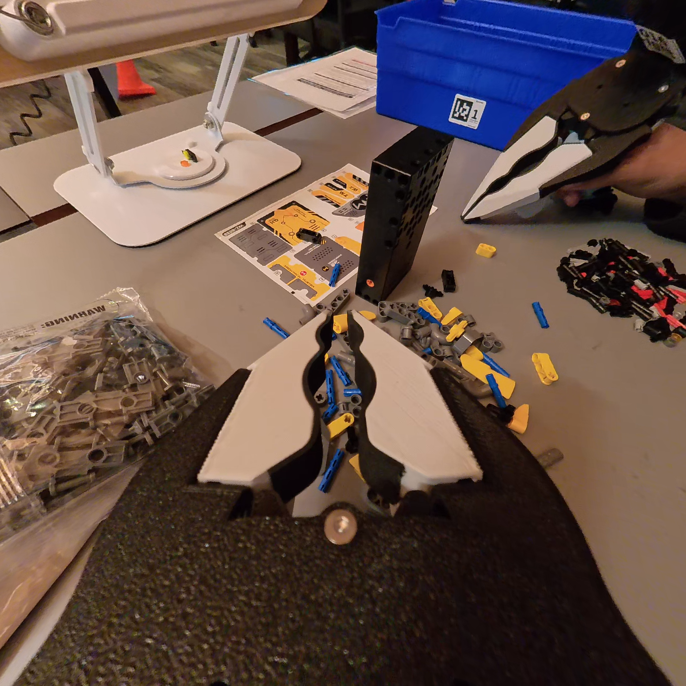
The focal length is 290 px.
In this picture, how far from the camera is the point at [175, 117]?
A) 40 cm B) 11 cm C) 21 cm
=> A)
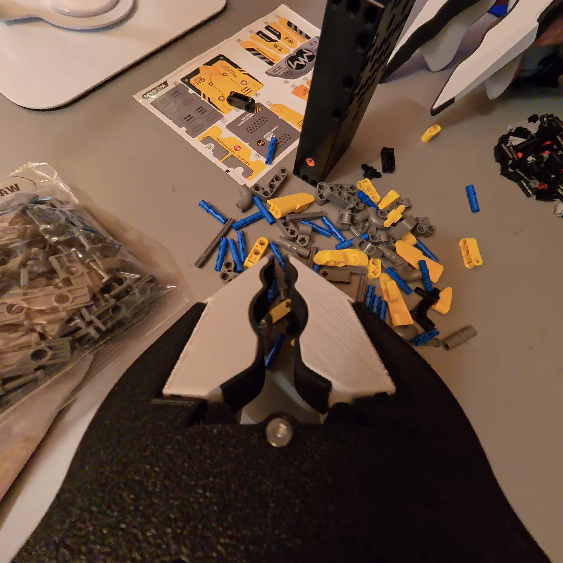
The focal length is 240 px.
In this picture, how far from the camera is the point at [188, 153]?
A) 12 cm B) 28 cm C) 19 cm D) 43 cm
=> C)
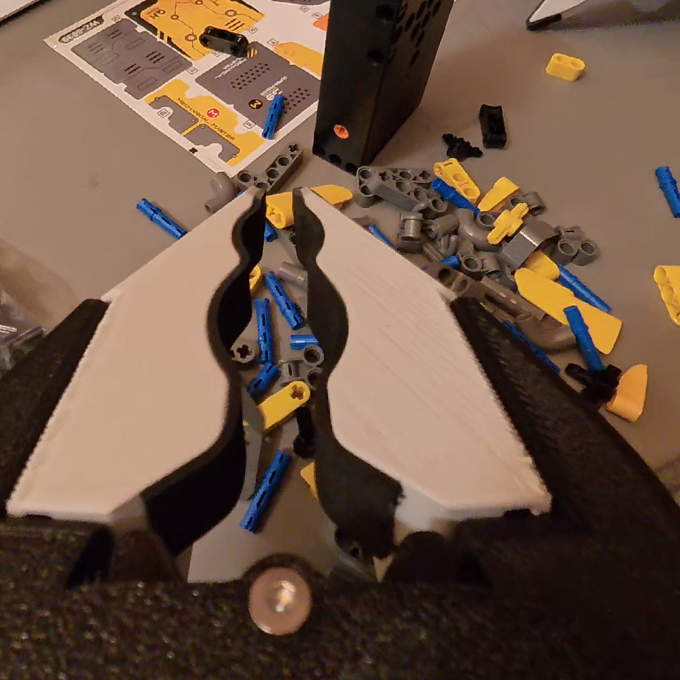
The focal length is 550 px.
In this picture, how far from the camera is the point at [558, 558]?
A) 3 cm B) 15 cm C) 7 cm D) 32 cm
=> C)
